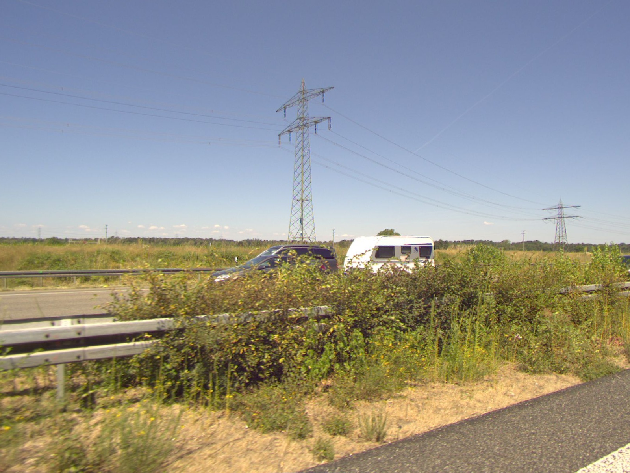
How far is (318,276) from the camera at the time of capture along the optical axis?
16.4 feet

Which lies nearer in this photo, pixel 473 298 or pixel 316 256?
pixel 316 256

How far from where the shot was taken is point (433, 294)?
213 inches

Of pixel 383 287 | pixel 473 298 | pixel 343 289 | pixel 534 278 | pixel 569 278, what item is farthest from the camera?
pixel 569 278

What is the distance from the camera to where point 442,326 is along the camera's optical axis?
17.6 ft

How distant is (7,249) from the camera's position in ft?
69.7

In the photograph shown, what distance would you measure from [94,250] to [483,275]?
22520mm

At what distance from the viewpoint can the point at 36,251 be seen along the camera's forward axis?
70.7 ft

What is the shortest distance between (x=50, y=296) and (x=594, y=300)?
14900 millimetres

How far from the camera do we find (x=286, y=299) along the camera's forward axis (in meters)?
4.50

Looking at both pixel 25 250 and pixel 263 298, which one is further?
pixel 25 250

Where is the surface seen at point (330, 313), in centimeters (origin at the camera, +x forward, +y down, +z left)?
(454, 87, -19)

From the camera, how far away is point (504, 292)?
615 cm

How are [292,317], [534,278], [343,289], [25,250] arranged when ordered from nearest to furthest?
[292,317] < [343,289] < [534,278] < [25,250]

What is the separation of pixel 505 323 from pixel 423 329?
1764 millimetres

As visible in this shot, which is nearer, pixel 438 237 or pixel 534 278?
pixel 534 278

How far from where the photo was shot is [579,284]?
742 cm

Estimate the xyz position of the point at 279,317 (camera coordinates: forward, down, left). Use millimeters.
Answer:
(4128, 834, 376)

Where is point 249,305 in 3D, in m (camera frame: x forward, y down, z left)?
(4.06, 0.69, 0.68)

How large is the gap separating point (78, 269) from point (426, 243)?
60.5 ft

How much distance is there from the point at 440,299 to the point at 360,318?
1379 millimetres

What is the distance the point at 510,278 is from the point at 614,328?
6.82ft

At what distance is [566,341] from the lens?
18.6 feet
